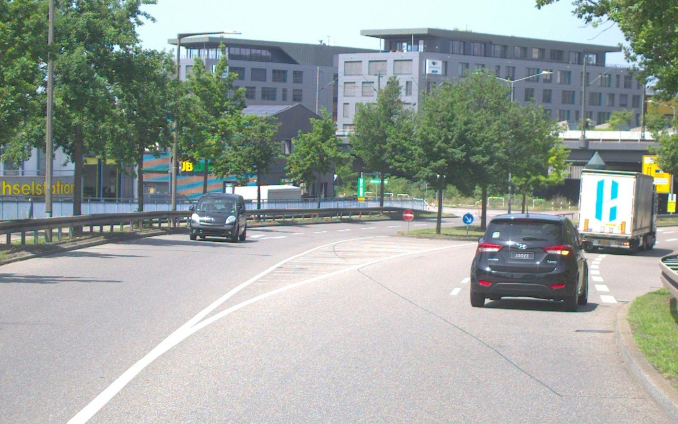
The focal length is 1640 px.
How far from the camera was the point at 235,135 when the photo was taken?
7808cm

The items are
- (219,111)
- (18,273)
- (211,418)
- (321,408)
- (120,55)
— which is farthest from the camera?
(219,111)

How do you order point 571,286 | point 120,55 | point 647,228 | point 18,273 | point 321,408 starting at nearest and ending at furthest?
1. point 321,408
2. point 571,286
3. point 18,273
4. point 120,55
5. point 647,228

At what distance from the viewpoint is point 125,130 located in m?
63.7

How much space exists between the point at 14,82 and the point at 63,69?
4585mm

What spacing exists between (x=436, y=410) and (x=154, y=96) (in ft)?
140

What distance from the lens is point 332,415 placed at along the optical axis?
12.3 meters

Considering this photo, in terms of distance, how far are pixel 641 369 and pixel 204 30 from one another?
56022 millimetres

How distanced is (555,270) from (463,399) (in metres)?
12.9

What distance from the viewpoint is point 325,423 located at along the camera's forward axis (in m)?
11.8

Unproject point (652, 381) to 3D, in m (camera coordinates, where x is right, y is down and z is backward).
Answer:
(2.88, 1.54, -15.12)

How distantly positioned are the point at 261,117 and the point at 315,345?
59946mm

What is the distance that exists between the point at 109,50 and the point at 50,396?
40.4 m

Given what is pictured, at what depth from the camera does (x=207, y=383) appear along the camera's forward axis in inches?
551

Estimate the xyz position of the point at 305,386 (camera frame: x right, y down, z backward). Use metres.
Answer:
(-0.29, 1.49, -14.09)

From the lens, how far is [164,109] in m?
54.8

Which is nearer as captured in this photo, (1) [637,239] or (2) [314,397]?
(2) [314,397]

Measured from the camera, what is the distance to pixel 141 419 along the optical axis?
11.7 meters

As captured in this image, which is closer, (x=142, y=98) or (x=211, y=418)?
(x=211, y=418)

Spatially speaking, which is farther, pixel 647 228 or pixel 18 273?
pixel 647 228

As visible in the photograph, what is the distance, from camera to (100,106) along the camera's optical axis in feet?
169

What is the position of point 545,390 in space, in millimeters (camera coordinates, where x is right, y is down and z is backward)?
(1840, 1577, -14668)

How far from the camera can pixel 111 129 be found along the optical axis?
178 ft
